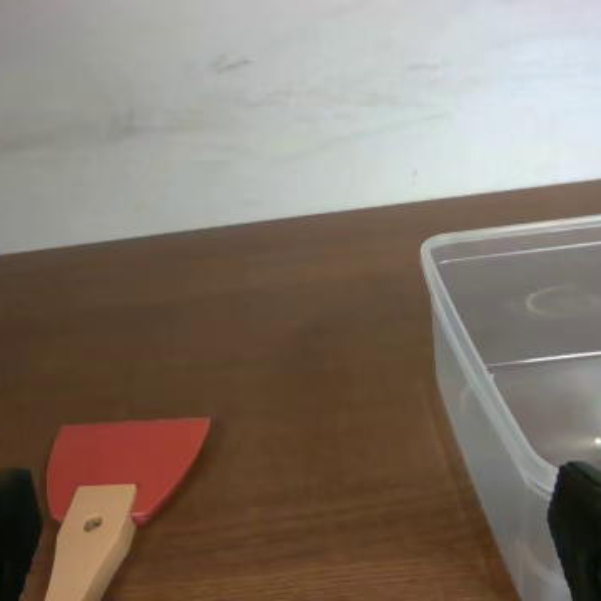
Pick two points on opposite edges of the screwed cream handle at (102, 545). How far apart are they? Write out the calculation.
Actual size ≈ 3.6 cm
Edge pixels: (57, 536), (128, 550)
Size in the image = √((128 - 57)² + (550 - 536)²) = 72 px
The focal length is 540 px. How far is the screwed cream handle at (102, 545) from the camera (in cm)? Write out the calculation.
Depth = focal length × actual size / size in the image = 540 × 3.6 / 72 = 27.0 cm
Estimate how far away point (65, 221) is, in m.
0.609
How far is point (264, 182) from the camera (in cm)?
59.8
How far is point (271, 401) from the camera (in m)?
0.363
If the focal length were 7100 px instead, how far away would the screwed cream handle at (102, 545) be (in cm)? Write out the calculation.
Depth = focal length × actual size / size in the image = 7100 × 3.6 / 72 = 355.0 cm
